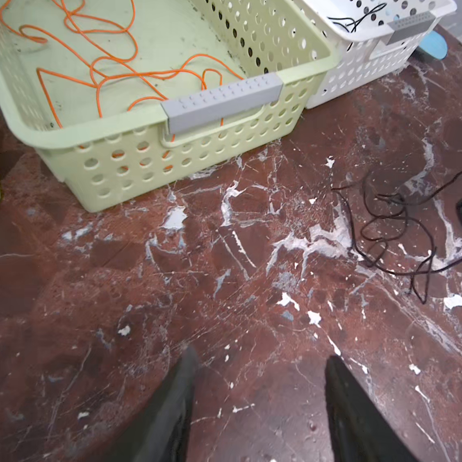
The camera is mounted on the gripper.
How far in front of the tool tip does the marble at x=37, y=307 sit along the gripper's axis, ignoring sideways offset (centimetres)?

6.6 centimetres in the pointing direction.

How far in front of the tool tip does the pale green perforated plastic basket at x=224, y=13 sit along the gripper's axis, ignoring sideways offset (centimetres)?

29.4 centimetres in the pointing direction.

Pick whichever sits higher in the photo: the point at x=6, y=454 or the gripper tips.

In the photo, the gripper tips appear higher than the point at x=6, y=454.

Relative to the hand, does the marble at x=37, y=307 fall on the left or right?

Left, I think.

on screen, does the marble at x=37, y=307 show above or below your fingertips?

In the 2D image, the marble at x=37, y=307 is above the fingertips.

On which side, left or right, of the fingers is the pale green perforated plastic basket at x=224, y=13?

Pretty sure it's left.

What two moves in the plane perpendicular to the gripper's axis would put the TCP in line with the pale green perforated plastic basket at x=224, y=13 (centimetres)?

Go 3.3 centimetres to the left and 13.6 centimetres up.

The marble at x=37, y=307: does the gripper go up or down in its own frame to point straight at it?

To aim directly at the marble at x=37, y=307, the end effector must shift, in its own frame, down.

